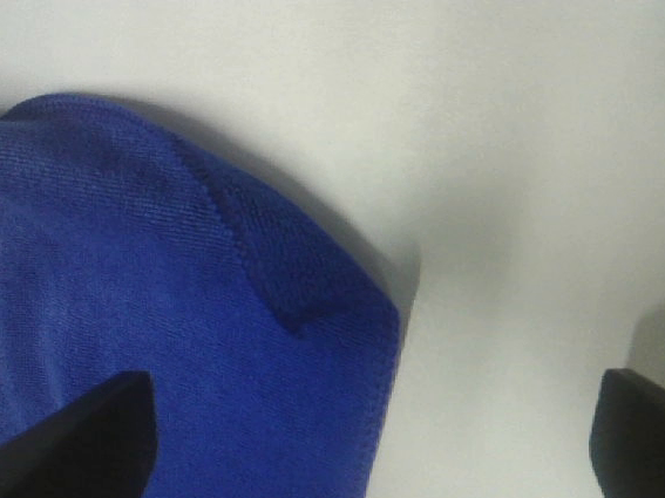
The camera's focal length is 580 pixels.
Operator: With 20 cm more along my pointing direction, would I still be short of the deep blue towel at x=150, y=257?
(A) Yes (B) No
Robot: B
Operator: Does pointing the jaws straight at the deep blue towel at x=150, y=257 require an upward or a downward shift in the gripper camera image?
(A) up (B) down
Robot: A
Operator: Is the deep blue towel at x=150, y=257 to your left, gripper-wise?
(A) Yes (B) No
Robot: A
